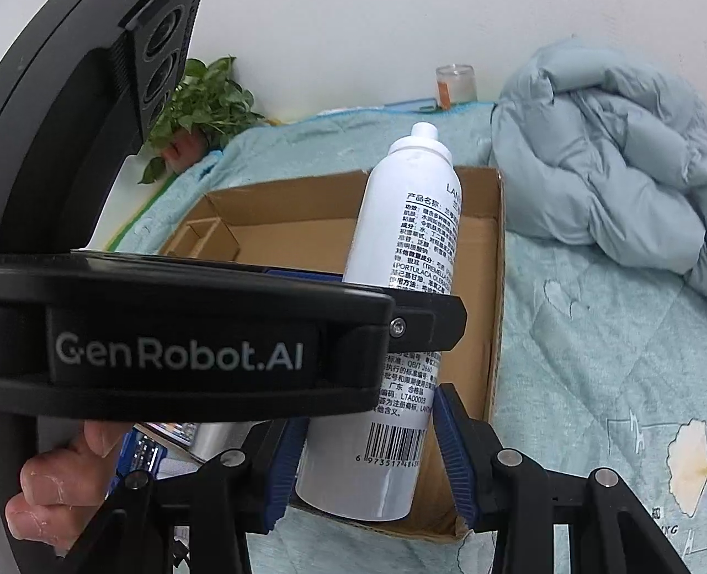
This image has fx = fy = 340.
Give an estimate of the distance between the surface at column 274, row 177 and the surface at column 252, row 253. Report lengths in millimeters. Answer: Approximately 228 millimeters.
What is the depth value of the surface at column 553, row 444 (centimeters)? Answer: Close to 21.6 centimeters.
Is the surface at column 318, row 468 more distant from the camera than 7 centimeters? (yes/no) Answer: Yes.
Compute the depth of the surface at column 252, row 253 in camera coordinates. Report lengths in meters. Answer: It's roughly 0.480 meters from the lens.
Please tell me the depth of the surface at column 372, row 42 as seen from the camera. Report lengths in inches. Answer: The depth is 24.7 inches.
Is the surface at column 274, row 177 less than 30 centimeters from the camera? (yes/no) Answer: No.
